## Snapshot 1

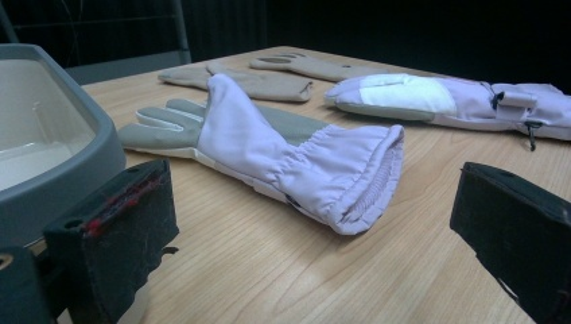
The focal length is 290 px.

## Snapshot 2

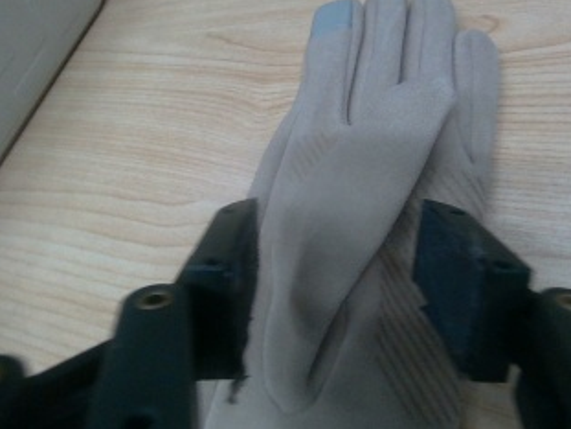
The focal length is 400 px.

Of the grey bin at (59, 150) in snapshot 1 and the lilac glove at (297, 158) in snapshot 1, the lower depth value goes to the lilac glove.
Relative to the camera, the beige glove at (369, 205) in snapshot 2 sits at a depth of 10.5 cm.
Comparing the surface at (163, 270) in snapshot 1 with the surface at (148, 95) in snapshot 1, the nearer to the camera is the surface at (163, 270) in snapshot 1.
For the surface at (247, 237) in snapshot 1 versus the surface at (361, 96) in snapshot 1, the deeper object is the surface at (361, 96) in snapshot 1.
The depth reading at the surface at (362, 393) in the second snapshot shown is 9.3 cm.
